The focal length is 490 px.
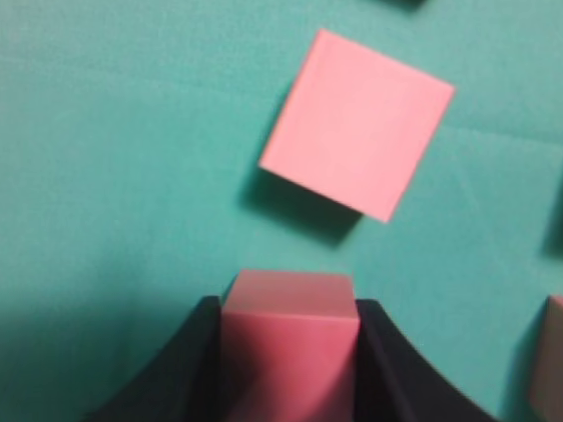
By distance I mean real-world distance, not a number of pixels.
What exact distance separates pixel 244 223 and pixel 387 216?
4.5 centimetres

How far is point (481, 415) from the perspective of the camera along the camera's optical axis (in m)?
0.074

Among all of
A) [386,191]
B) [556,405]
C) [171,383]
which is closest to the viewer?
[171,383]

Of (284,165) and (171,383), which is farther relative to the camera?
(284,165)

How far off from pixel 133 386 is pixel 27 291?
0.080 m

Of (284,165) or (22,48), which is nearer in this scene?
(284,165)

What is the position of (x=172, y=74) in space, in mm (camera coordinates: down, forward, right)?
(-36, 129, -29)

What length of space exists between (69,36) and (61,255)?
0.197ft

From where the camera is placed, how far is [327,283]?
0.413ft

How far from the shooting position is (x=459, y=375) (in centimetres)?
13.8

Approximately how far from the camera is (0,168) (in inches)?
5.42

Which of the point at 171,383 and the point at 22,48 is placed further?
the point at 22,48

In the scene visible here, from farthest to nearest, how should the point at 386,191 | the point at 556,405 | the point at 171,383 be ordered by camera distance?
1. the point at 556,405
2. the point at 386,191
3. the point at 171,383

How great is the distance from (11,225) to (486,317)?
133 mm

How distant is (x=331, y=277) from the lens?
0.132 metres

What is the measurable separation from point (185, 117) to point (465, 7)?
0.077 meters

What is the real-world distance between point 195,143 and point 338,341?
0.209ft

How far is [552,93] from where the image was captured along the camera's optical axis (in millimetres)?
122

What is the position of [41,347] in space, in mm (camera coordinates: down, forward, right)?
(40, 148, -70)

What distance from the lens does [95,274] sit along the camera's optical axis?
0.141 meters

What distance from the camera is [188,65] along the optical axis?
0.423 ft

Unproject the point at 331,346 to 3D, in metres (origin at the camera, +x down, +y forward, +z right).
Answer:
(0.028, 0.104, 0.010)

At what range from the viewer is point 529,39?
0.395 ft
